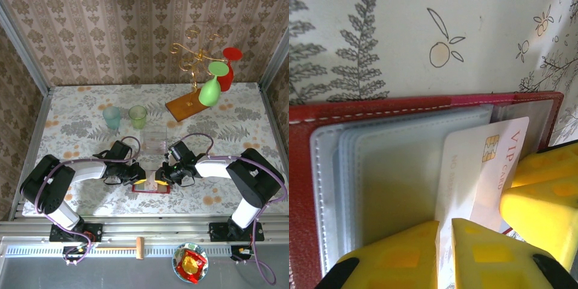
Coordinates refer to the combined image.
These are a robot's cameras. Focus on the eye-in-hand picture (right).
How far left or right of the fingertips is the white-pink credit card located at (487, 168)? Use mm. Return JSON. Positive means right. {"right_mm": 20}
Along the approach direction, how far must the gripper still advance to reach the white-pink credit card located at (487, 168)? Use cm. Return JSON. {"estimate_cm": 2.6}
